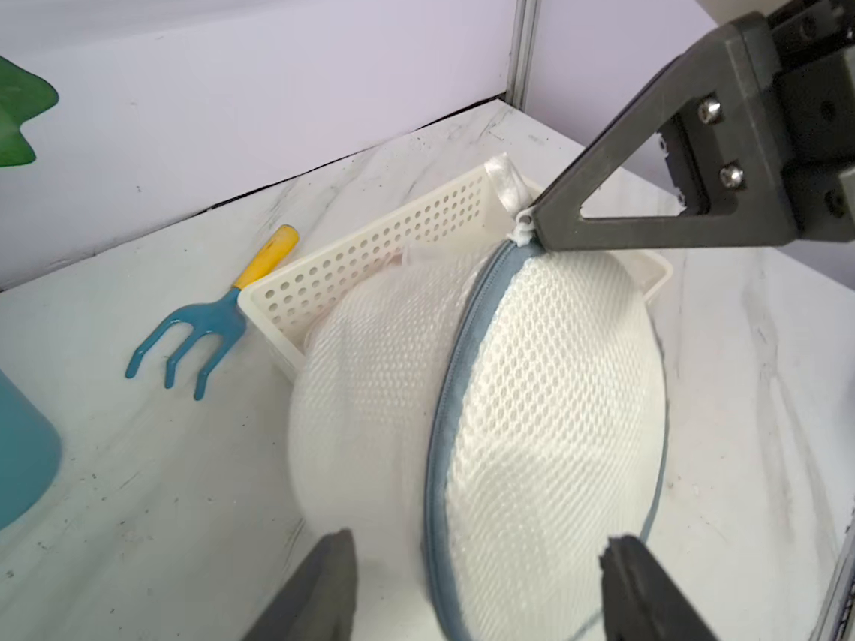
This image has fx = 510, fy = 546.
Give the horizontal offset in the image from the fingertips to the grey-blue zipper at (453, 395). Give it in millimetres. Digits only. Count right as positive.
-10
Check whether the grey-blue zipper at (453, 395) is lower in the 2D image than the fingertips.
no
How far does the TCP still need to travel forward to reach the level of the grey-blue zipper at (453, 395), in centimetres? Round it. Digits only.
6
